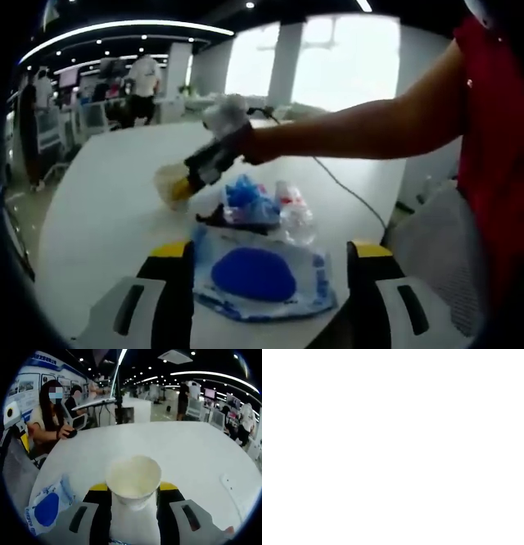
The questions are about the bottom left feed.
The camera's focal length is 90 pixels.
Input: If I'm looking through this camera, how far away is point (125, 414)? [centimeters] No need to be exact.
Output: 188
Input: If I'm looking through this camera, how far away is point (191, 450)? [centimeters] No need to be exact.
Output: 26
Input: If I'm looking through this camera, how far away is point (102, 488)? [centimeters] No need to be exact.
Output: 8
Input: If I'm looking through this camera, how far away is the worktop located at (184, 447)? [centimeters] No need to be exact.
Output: 28
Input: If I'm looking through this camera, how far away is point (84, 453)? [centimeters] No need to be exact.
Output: 25
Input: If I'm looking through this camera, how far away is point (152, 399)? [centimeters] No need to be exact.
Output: 427
